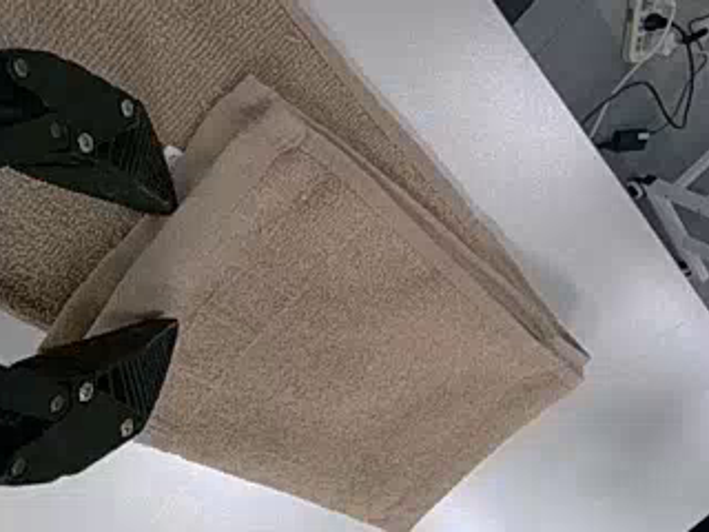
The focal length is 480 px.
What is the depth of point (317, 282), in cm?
23.8
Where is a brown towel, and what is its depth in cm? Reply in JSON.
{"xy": [371, 360], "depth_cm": 27.3}
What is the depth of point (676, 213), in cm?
146.3
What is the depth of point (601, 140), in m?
1.239
